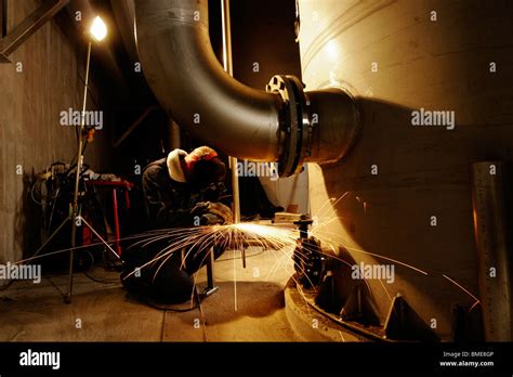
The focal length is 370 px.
Wider than 0.077 m? I mean the welder's glove at [213, 210]. (yes/no)
yes
0.2 m: is the welder's helmet at [205, 167] wider than that? (yes/no)
yes
The welder's dark clothing at [169, 216] — how wide is it in reality?
~0.49 m
Compute the real length of the pipe flange at [292, 125].
~0.45 m
Estimate the distance between the camera and the light stand tripod at [75, 209].
~2.40 m
